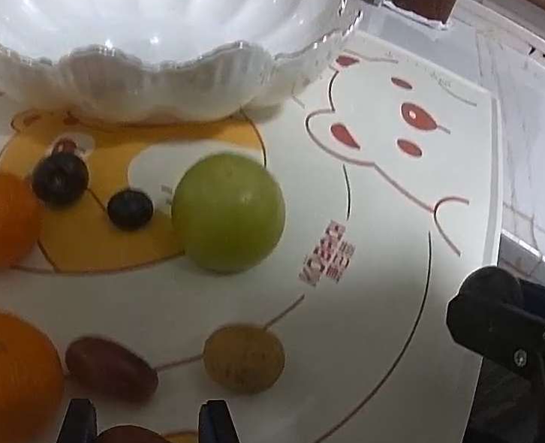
- Estimate the distance between the camera and the brown longan located at 243,358. (in mm) No need to be exact.
- 149 mm.
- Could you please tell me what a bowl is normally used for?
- Holding or serving food
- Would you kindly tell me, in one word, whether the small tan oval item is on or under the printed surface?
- On
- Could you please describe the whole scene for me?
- Several fruits and small round items in green, orange, brown and dark colours are spread over a pale surface printed with a line drawing and red markings. A shiny white dish with a wavy edge sits at the back, and black gripper parts show at the edges of the view.
